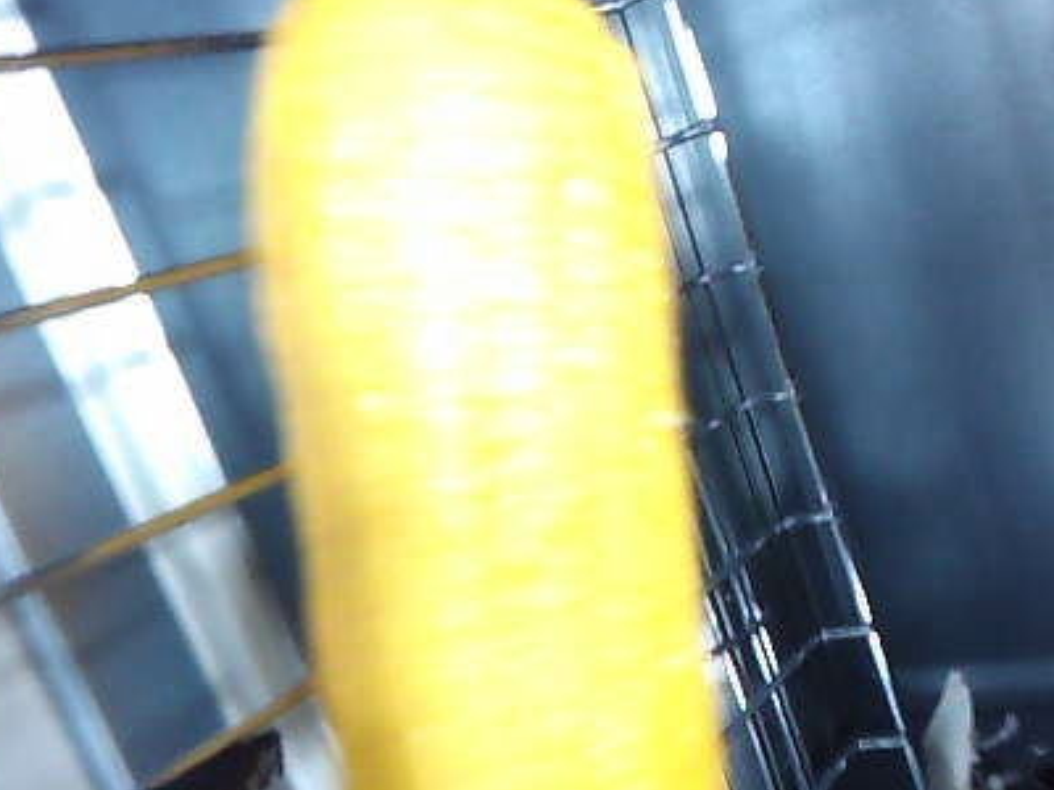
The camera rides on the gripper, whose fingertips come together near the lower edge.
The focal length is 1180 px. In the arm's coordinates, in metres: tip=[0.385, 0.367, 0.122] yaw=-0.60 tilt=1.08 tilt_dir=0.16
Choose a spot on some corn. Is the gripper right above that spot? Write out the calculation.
Corn: pixel (494, 620)
Going straight down, the gripper lands at: (615, 762)
Gap right in the image ~ -0.024 m
Gap up in the image ~ 0.012 m
Image right, in the arm's axes = (cos(yaw), sin(yaw)) = (cos(-0.60), sin(-0.60)) = (0.825, -0.565)
Image up, in the arm's axes = (-sin(yaw), cos(yaw)) = (0.565, 0.825)
Move = gap right * image right + gap up * image up = -0.024 * (0.825, -0.565) + 0.012 * (0.565, 0.825) = (-0.013, 0.023) m
Goal = tip + move = (0.385, 0.367) + (-0.013, 0.023) = (0.372, 0.390) m
Length of the move = sqrt((-0.013)**2 + 0.023**2) = 0.026 m
Lined up (within 0.02 m)? 0.026 >= 0.02, so no
